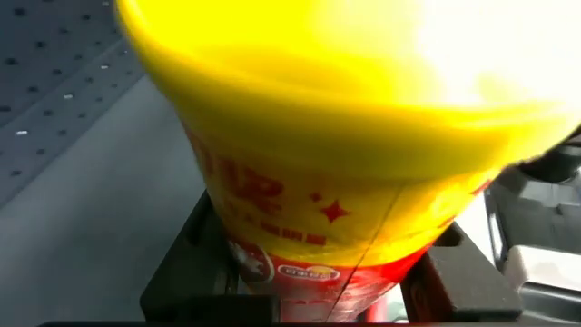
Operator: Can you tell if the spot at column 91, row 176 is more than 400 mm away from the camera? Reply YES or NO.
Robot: NO
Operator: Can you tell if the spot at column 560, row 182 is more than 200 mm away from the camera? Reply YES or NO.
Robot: YES
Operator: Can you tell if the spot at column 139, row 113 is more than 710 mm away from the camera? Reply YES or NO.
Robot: NO
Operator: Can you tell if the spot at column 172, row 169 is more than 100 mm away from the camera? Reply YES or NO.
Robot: YES
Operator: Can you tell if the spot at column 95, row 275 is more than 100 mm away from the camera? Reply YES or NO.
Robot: YES
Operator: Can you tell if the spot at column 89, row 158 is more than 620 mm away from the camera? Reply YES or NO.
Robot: NO
